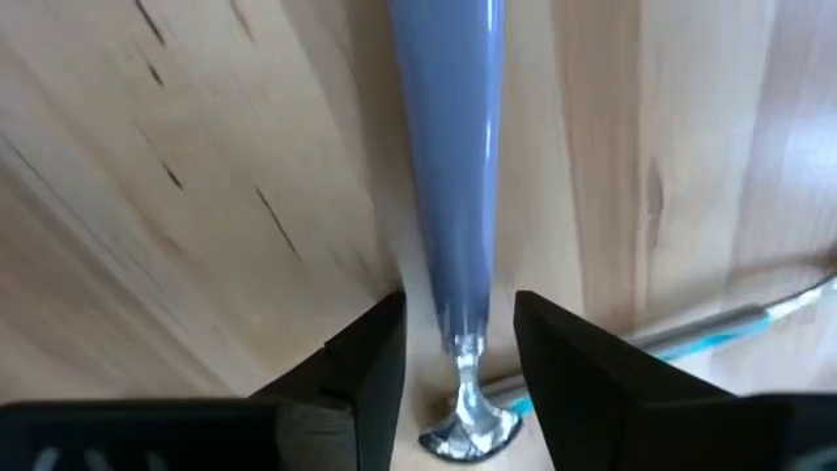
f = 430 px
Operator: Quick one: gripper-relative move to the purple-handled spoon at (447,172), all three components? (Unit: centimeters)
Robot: Left 0.6 centimetres; up 3.8 centimetres; back 1.1 centimetres.
